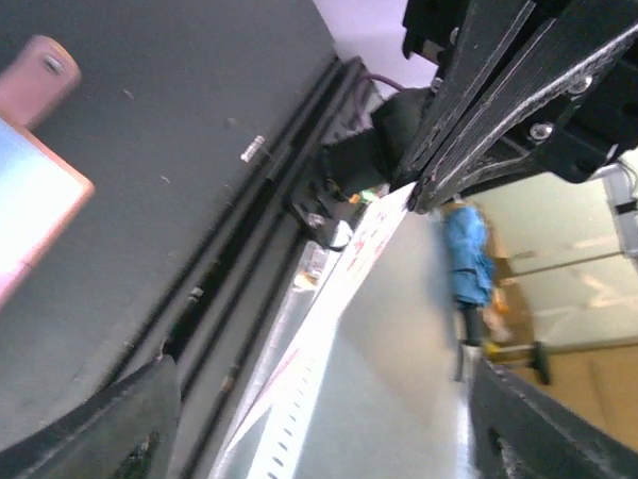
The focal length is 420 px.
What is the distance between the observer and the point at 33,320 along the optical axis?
19.6 centimetres

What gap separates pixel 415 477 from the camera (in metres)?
0.46

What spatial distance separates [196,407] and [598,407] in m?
3.77

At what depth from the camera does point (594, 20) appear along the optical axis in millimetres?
111

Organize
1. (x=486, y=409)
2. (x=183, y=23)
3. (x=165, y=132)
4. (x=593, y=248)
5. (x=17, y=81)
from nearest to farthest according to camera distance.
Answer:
(x=486, y=409)
(x=17, y=81)
(x=165, y=132)
(x=183, y=23)
(x=593, y=248)

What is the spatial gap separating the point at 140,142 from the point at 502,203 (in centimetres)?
339.6

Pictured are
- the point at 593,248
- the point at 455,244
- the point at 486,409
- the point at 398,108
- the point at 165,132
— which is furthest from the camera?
the point at 593,248

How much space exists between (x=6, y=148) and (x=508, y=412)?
0.755 feet

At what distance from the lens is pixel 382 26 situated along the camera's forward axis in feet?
2.15

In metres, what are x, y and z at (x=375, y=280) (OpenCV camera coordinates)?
(0.069, 0.050, 0.509)

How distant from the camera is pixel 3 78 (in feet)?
0.69

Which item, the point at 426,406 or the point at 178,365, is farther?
the point at 426,406

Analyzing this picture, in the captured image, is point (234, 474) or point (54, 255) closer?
point (54, 255)

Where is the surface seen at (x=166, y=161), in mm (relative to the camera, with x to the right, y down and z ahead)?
(-106, -54, 289)

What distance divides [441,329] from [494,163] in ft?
1.85

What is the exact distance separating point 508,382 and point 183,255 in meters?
0.24

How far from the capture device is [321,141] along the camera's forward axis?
473 mm

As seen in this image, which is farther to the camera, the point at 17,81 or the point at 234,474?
the point at 234,474

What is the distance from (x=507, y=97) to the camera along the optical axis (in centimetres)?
11.1

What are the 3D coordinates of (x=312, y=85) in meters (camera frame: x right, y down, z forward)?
(-0.008, -0.189, 0.514)

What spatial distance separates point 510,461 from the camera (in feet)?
0.26

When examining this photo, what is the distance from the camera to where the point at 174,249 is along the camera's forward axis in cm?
27.7

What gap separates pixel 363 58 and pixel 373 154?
0.35 m
